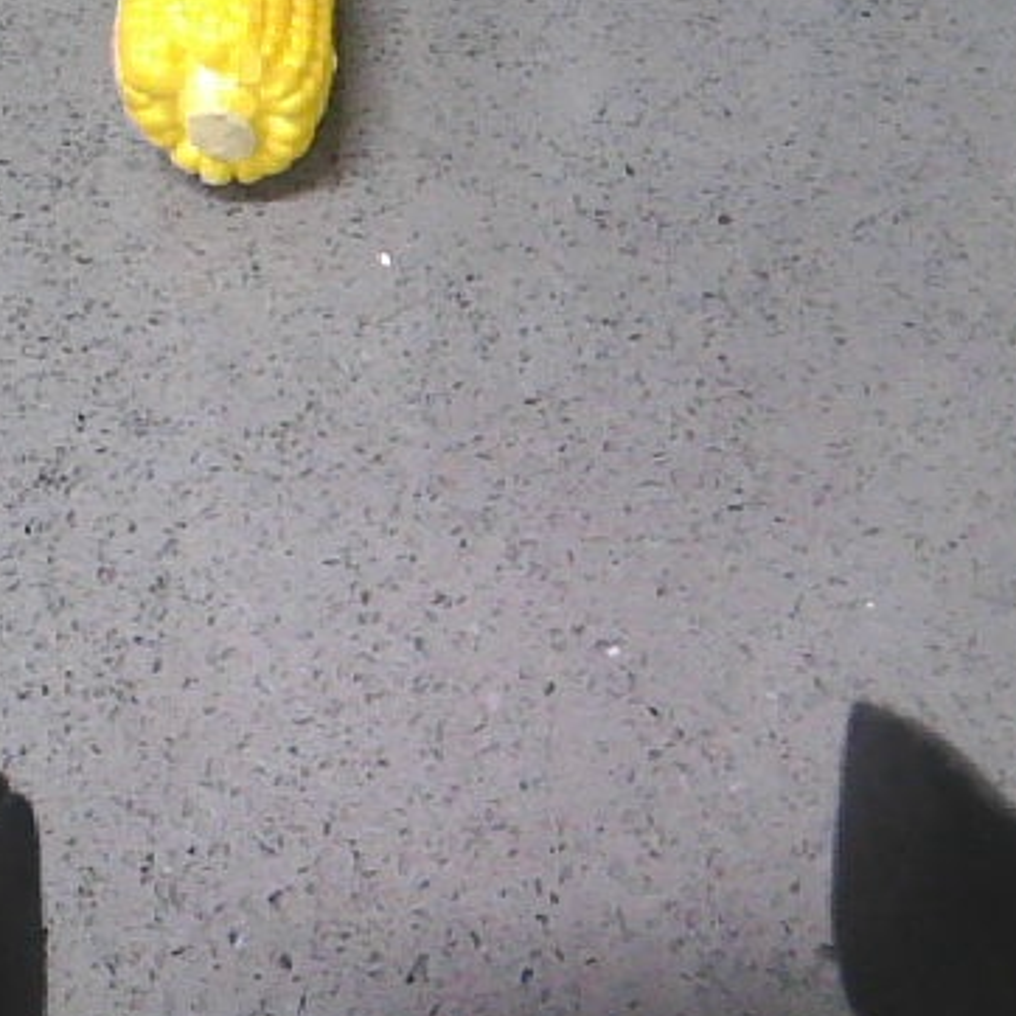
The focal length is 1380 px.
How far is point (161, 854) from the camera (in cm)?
25.2
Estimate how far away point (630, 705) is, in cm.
26.8
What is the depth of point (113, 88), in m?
0.358
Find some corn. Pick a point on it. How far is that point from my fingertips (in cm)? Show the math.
Where the fingertips would meet: at (456, 862), depth ~ 11.7 cm
Corn: at (225, 4), depth ~ 30.7 cm
Forward = object depth - fingertip depth = 30.7 - 11.7 = 19.0 cm
Right of the fingertips ~ -4.6 cm
Down from the fingertips ~ -13.8 cm
Total distance = sqrt(forward**2 + right**2 + down**2) = sqrt(19.0**2 + (-4.6)**2 + (-13.8)**2) = 23.9 cm
